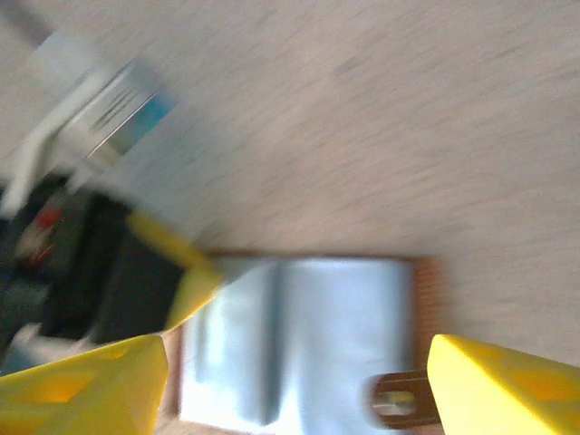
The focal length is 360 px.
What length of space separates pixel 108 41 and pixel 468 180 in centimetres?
27.3

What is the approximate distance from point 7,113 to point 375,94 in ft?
1.05

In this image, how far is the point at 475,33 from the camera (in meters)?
0.17

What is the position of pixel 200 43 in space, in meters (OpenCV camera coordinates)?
(-0.061, -0.118, 0.236)

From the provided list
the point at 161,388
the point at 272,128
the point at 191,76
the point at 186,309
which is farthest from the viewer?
the point at 191,76

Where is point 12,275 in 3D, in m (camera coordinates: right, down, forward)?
(-0.098, 0.019, 0.124)

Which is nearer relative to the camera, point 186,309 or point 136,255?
point 136,255

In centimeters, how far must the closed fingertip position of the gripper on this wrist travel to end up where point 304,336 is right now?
9.7

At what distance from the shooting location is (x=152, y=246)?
159 millimetres

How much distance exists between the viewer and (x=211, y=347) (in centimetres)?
21.0

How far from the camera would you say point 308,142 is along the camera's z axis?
0.20m

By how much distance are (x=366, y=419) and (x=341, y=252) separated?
0.08 m

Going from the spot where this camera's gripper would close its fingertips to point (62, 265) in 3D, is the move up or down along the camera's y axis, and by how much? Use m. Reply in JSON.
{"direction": "up", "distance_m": 0.018}

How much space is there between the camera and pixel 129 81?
0.14m

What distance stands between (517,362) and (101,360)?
0.09 meters

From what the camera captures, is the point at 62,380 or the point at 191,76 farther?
the point at 191,76

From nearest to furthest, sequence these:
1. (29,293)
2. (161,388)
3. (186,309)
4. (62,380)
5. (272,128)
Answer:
(62,380) → (161,388) → (29,293) → (186,309) → (272,128)

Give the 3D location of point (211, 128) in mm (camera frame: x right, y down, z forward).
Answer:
(-51, -60, 228)

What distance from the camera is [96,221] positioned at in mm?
151

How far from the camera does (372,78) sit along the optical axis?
0.19m

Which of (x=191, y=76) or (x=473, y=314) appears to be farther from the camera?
(x=191, y=76)

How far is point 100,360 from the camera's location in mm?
76

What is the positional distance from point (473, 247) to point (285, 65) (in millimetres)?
146

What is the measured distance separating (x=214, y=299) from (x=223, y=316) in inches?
0.48

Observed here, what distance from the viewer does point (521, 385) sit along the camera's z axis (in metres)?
0.07

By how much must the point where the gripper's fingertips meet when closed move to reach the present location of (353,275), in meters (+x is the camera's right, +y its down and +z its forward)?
(0.030, -0.007, 0.087)

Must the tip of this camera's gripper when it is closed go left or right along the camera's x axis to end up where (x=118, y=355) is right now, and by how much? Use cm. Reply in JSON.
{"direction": "left", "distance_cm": 4.0}
